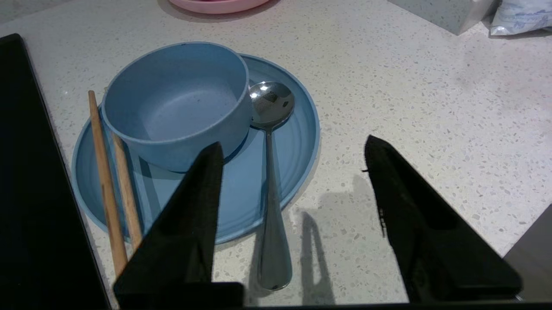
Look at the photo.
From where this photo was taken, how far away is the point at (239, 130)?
8.1 in
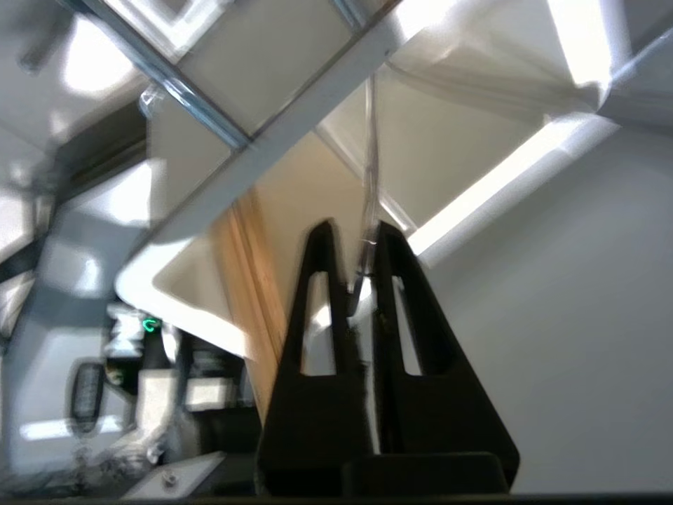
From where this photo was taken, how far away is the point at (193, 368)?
28.9 in
